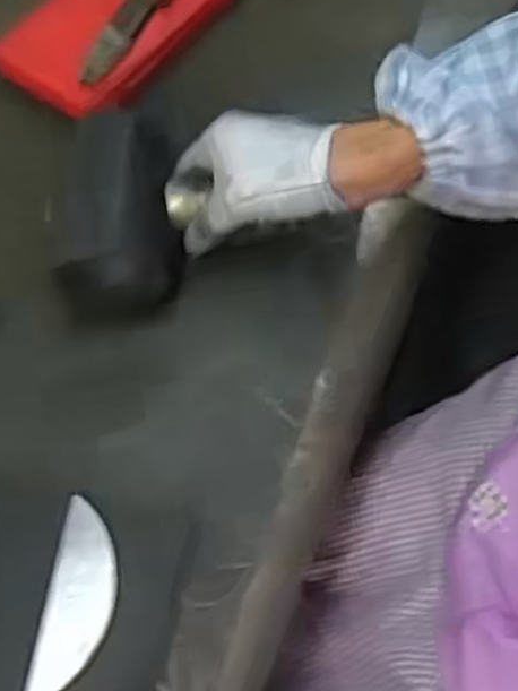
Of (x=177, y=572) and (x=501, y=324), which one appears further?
(x=501, y=324)

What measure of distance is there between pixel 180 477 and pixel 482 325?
0.911 metres

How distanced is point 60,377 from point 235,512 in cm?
14.1

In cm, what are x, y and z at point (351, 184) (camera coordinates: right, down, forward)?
(5.0, -8.7, 48.3)

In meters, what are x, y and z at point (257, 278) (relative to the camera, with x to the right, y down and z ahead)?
(-0.001, -0.044, 0.585)

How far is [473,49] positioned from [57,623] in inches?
14.56

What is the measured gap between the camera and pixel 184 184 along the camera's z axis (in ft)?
1.798

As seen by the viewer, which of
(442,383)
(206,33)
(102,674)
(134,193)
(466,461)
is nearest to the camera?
(102,674)

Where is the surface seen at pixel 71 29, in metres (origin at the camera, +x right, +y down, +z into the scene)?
(-0.136, -0.229, 0.647)

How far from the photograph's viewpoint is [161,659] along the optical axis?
0.482 m

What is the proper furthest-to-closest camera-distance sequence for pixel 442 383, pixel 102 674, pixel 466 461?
pixel 442 383, pixel 466 461, pixel 102 674

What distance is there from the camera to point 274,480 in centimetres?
52.5

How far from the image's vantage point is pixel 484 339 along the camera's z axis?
1.338 metres

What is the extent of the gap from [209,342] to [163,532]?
122mm

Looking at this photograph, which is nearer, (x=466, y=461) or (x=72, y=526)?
(x=72, y=526)

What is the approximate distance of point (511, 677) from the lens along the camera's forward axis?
1.436 feet

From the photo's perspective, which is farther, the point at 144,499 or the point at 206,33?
the point at 206,33

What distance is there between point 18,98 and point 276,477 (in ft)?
1.089

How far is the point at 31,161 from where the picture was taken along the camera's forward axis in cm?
62.1

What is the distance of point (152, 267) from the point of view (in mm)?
520

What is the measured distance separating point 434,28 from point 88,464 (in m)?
0.424

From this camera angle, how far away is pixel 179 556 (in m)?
0.500

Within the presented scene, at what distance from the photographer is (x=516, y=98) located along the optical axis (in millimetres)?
462
